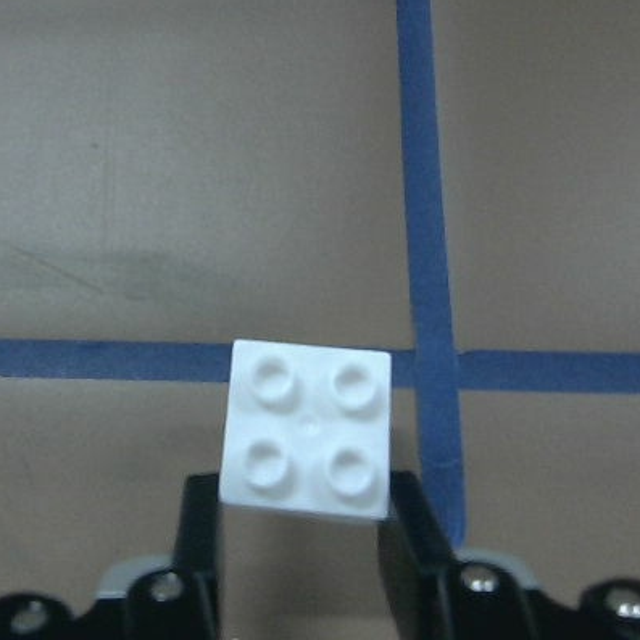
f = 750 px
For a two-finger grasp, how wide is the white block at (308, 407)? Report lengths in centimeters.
3.1 centimeters.

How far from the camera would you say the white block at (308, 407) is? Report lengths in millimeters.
145 millimeters.

